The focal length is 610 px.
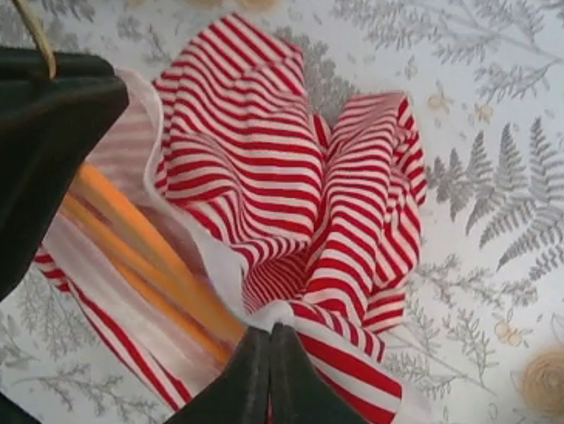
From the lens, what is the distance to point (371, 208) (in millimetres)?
357

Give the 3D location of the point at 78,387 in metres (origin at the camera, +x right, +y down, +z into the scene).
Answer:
(-0.150, 0.129, 0.435)

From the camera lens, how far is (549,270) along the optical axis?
15.56 inches

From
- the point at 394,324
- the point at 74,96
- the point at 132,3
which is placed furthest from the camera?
the point at 132,3

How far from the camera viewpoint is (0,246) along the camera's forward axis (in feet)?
0.559

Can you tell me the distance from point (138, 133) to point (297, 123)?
142 millimetres

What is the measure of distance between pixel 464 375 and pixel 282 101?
21.6 centimetres

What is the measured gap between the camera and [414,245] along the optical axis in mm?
388

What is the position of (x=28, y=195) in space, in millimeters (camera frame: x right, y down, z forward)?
(-73, -5, 174)

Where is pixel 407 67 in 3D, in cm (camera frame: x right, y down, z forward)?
(8.5, -9.7, 42.1)

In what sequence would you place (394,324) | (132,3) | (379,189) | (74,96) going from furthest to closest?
(132,3) > (394,324) > (379,189) > (74,96)

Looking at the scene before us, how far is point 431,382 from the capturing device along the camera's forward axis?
1.311 feet

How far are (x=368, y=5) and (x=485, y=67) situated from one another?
0.296 ft

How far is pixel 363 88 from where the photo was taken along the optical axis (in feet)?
1.392

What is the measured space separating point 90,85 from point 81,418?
33.2 centimetres

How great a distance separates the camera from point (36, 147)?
162 mm

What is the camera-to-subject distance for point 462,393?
396 mm

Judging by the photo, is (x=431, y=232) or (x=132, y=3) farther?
(x=132, y=3)

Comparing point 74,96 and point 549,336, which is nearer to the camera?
point 74,96

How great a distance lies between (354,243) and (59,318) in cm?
23.5

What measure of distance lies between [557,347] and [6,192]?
13.94 inches

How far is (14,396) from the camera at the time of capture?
0.442m

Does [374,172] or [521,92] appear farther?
[521,92]
